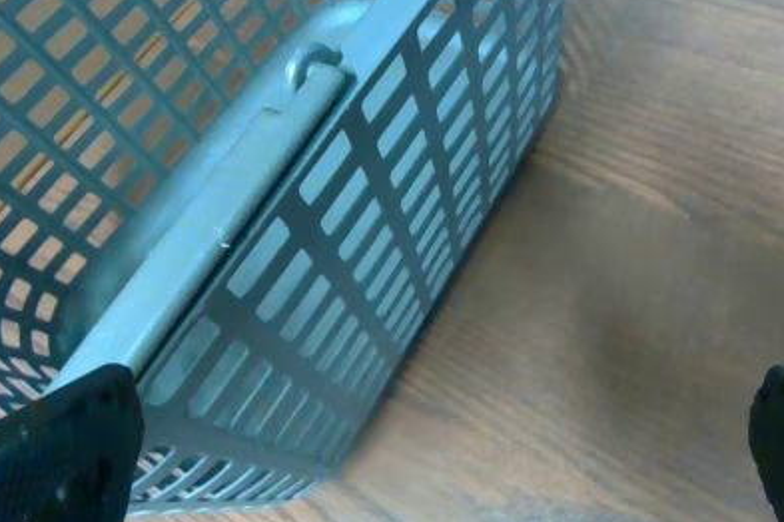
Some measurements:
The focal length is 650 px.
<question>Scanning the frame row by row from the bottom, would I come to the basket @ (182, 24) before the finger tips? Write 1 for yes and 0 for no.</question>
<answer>0</answer>
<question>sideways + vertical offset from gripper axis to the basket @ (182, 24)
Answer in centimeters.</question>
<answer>18.3 centimeters to the left / 3.4 centimeters down</answer>
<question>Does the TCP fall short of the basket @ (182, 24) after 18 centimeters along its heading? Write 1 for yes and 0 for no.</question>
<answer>1</answer>
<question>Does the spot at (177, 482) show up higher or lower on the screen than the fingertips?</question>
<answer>lower</answer>
